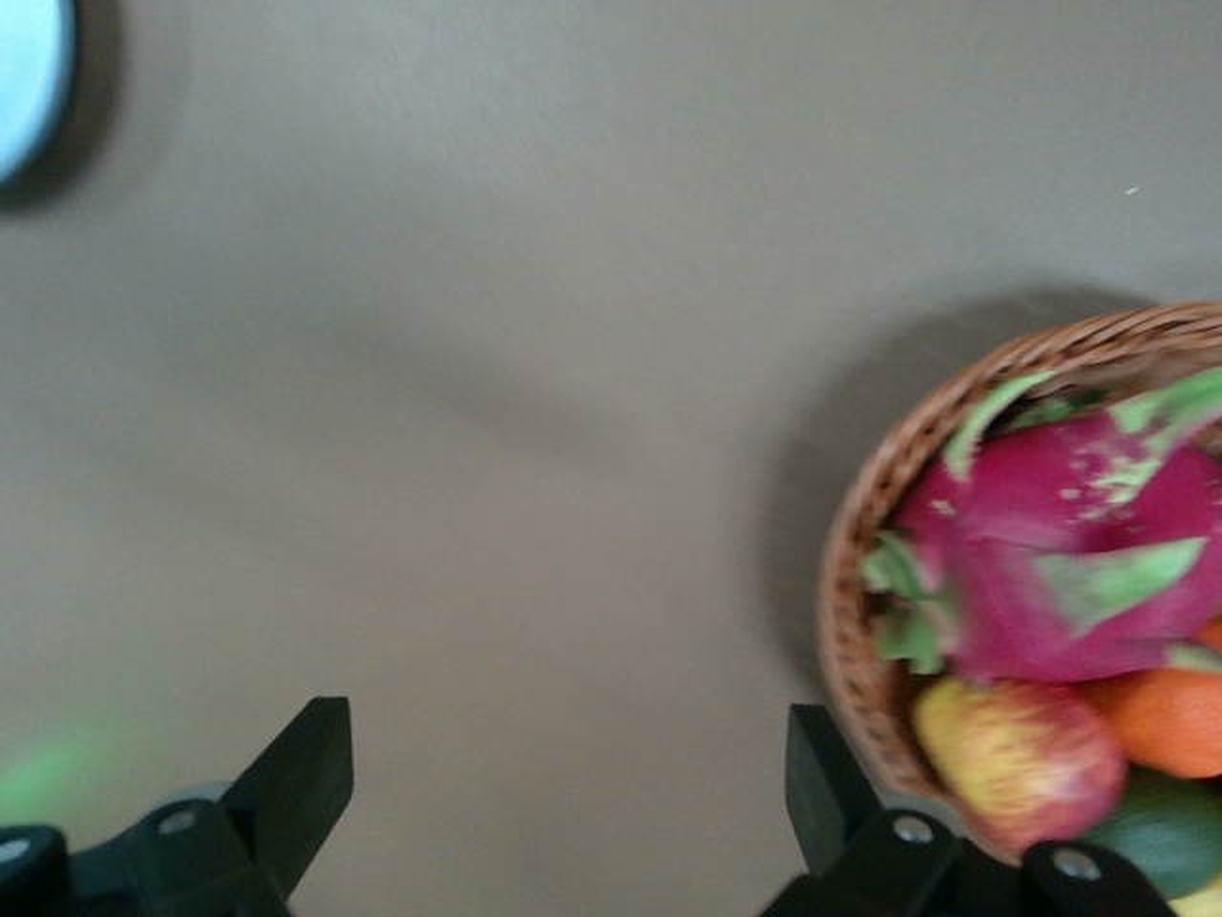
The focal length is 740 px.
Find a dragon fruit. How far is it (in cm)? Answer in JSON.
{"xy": [1051, 553], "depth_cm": 24.1}
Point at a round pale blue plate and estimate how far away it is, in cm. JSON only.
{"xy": [35, 100], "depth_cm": 37.8}
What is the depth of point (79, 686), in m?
0.475
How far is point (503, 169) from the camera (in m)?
0.352
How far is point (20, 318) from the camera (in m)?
0.418
